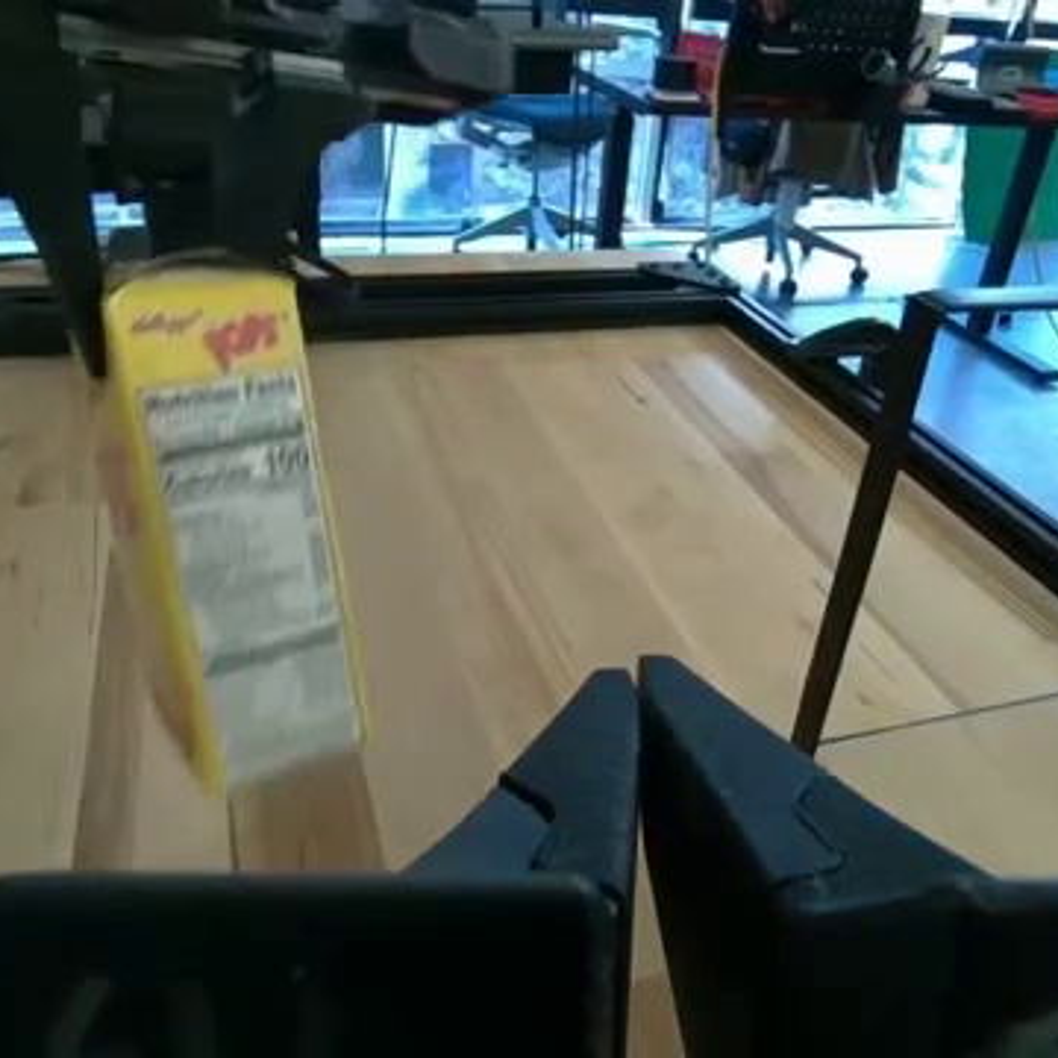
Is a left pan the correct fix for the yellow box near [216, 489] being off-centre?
yes
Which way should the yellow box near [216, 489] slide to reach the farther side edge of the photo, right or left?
right
